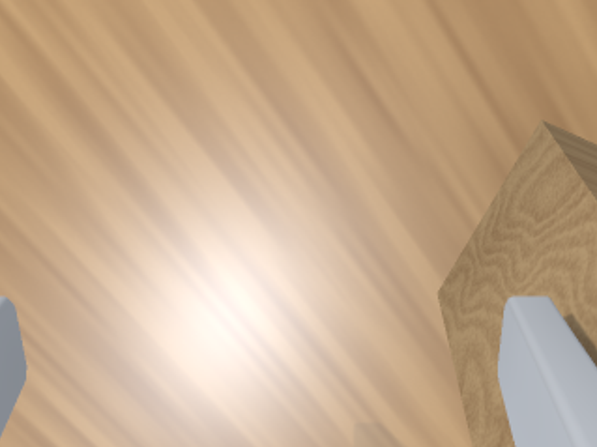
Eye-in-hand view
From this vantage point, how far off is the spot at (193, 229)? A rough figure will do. The camera is 0.18 meters from the spot at (193, 229).
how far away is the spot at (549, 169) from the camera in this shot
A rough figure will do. 0.15 meters.
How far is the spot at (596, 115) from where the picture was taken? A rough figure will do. I'd say 0.16 meters.
